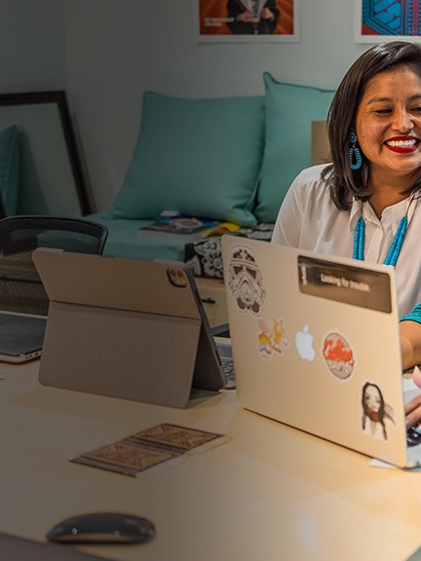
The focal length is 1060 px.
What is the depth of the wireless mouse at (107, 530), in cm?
117.6
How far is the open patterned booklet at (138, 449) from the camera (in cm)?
144.3
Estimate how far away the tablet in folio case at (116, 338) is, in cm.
166.3
